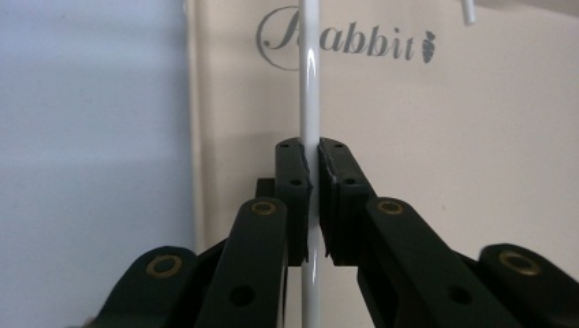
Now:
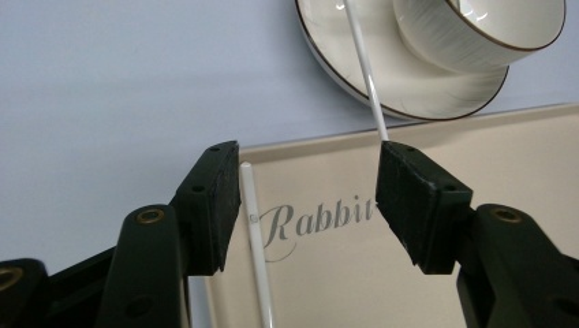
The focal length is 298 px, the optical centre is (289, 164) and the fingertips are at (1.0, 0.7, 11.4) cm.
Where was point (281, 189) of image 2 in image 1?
out of view
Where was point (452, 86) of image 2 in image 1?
out of view
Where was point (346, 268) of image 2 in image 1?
[375, 107]
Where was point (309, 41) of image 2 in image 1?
out of view
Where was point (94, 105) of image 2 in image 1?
out of view
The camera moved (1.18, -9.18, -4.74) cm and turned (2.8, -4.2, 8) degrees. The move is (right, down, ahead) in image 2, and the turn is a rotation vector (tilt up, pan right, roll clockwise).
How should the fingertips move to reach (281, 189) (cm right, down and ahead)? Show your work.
Match in image 1: out of view, so can't triangulate
Depth ~ 18.7 cm
Right of the camera = (x - centre x) * depth / focal length = (281 - 289) * 18.7 / 298 = -0.5 cm
Down from the camera = (y - centre y) * depth / focal length = (189 - 164) * 18.7 / 298 = 1.6 cm
Offset = (right, down, depth) - fingertips = (-0.5, 1.6, 18.7) - (1.0, 0.7, 11.4) = (-1.5, 0.9, 7.3) cm
Between the fingers? no
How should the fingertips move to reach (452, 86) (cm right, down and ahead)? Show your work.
Match in image 1: out of view, so can't triangulate
Depth ~ 23.6 cm
Right of the camera ~ 13.1 cm
Down from the camera ~ -6.2 cm
Offset = (right, down, depth) - fingertips = (13.1, -6.2, 23.6) - (1.0, 0.7, 11.4) = (12.1, -6.9, 12.2) cm
Between the fingers? no
